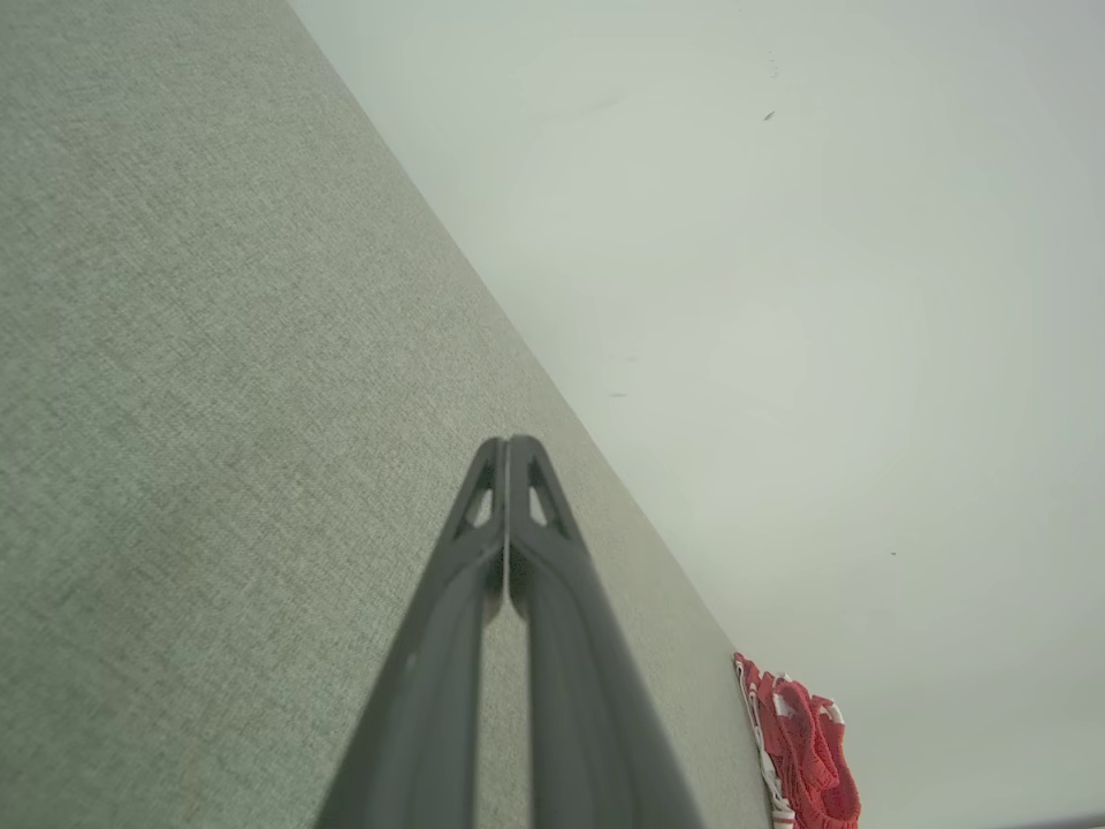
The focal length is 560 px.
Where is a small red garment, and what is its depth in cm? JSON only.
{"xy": [804, 748], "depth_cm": 49.7}
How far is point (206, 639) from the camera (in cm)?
15.2
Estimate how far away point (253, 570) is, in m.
0.170
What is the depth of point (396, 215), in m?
0.379
